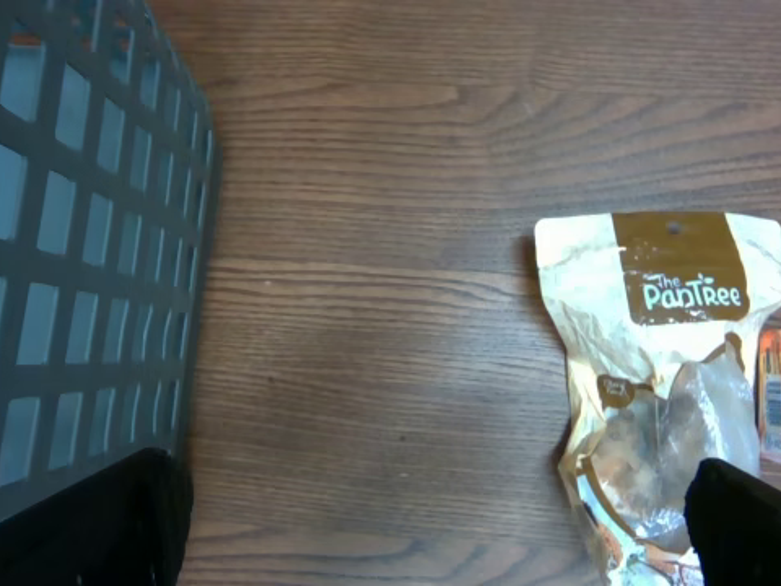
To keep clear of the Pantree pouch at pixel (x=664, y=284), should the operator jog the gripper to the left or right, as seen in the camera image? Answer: left
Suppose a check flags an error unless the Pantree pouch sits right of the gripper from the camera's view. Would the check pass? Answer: yes
